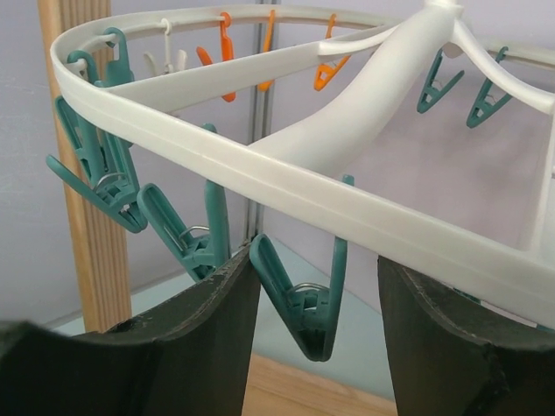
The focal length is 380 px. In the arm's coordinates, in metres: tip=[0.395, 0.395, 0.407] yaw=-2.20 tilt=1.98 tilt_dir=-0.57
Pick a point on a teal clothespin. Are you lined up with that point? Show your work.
Teal clothespin: at (307, 301)
Where the gripper would land if lowered straight down: (318, 253)
Gap right in the picture ≈ -0.003 m
Gap up in the picture ≈ -0.023 m
Picture right, in the arm's axes = (cos(yaw), sin(yaw)) = (cos(-2.20), sin(-2.20)) = (-0.589, -0.808)
Picture up, in the arm's axes = (-sin(yaw), cos(yaw)) = (0.808, -0.589)
Move = gap right × picture right + gap up × picture up = -0.003 × (-0.589, -0.808) + (-0.023) × (0.808, -0.589) = (-0.017, 0.016) m
Goal = tip + move = (0.395, 0.395) + (-0.017, 0.016) = (0.378, 0.411) m
Length of the move = √((-0.017)² + 0.016²) = 0.023 m
Lined up (within 0.02 m)? 0.023 ≥ 0.02, so no
